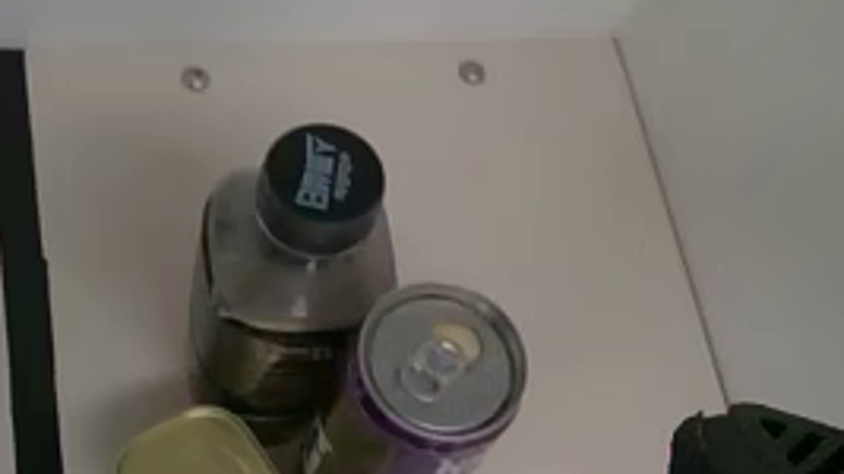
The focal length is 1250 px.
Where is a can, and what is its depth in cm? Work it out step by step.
Location: (440, 364)
Edge pixels: (340, 398), (477, 462)
Apparent size = sqrt((477 - 340)^2 + (462 - 398)^2) = 151 px
Actual size: about 4.7 cm
Distance = focal length * actual size / apparent size = 1250 * 4.7 / 151 = 38.9 cm
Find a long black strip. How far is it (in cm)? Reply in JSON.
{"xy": [26, 279], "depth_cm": 54.0}
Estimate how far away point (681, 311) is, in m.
0.596
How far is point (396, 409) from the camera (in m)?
0.380
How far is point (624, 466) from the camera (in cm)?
55.5
